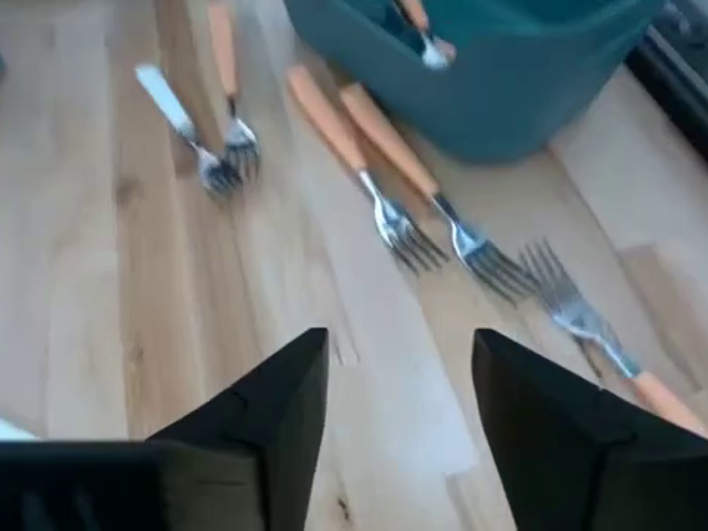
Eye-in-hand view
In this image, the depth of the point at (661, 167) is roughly 13.2 in.
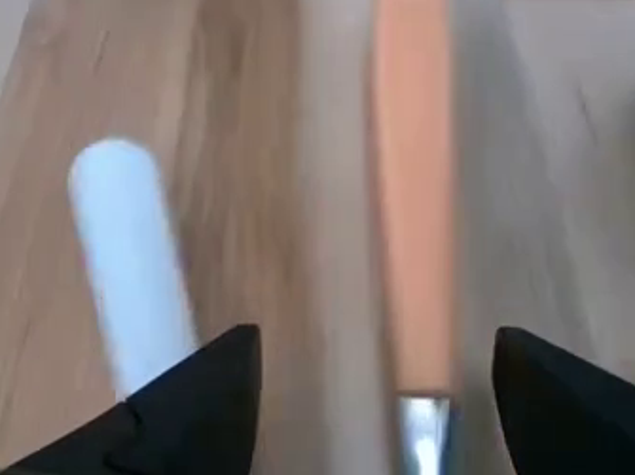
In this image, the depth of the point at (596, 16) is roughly 7.0 in.
